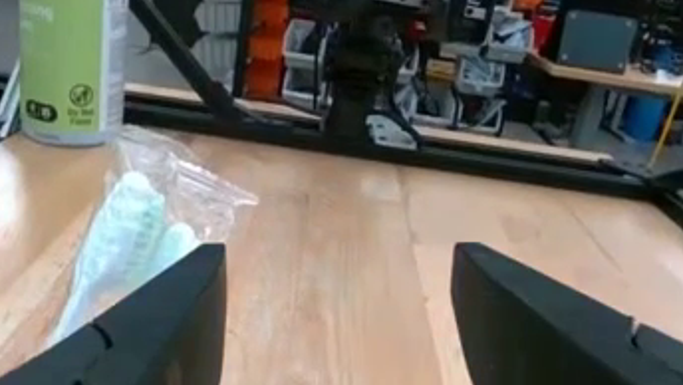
I want the one farther from the camera, point [207, 378] or point [380, 221]. Answer: Point [380, 221]
I want the one farther from the camera, point [64, 243] or point [308, 52]. Answer: Point [308, 52]
I want the one farther from the camera, point [634, 52] or point [92, 368]. Answer: Point [634, 52]
